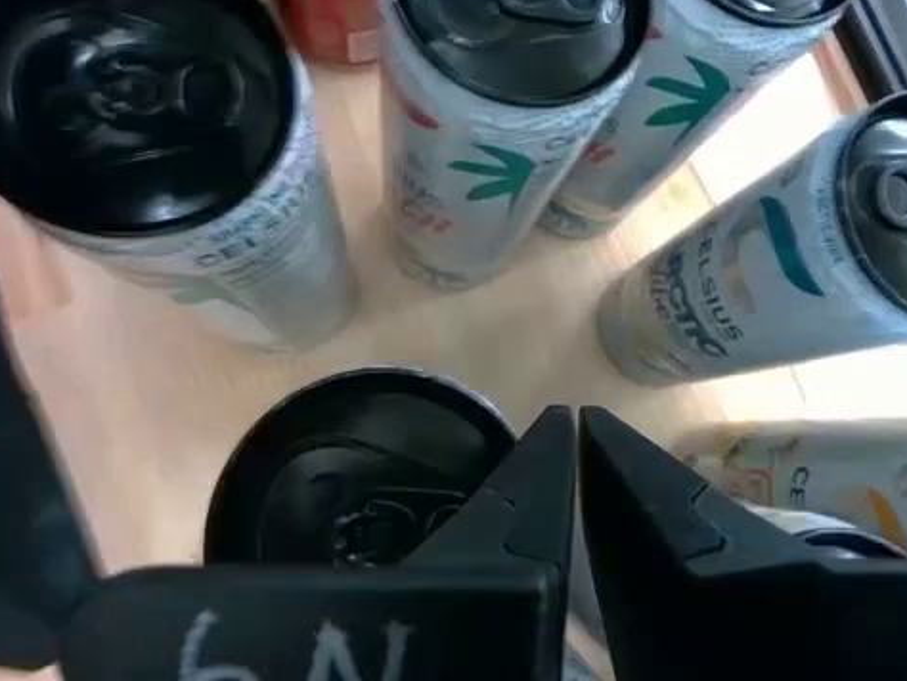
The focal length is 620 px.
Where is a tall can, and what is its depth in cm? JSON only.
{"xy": [877, 249], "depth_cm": 13.1}
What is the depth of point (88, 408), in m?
0.272
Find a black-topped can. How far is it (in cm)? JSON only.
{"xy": [144, 148], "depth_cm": 10.3}
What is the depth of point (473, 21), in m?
0.120
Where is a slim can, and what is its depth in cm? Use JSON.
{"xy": [511, 62], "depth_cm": 12.0}
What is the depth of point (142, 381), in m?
0.278
